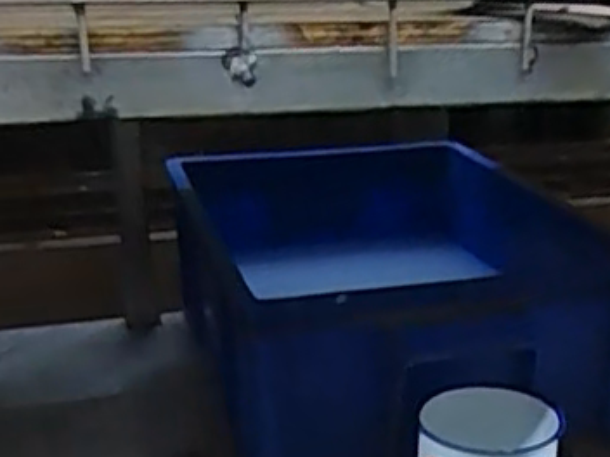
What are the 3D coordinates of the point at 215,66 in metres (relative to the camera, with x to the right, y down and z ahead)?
(-0.038, -0.070, 0.441)

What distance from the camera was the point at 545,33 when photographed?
474mm

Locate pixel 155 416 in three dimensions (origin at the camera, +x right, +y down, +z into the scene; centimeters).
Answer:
(-13.0, 16.5, 86.6)

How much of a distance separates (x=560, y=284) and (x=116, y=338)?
52.4cm

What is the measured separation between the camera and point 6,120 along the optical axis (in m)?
0.430

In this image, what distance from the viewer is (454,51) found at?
466 millimetres

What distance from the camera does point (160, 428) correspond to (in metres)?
0.839

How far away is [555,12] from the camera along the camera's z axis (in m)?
0.470

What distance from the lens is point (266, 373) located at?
73.0 centimetres

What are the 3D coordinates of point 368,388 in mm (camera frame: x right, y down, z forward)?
(48, 121, 734)

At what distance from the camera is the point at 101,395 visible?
0.972 meters

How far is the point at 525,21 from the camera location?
468 millimetres

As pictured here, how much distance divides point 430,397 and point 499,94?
32.0 cm

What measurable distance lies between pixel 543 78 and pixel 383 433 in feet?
1.160

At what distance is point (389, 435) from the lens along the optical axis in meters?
0.743
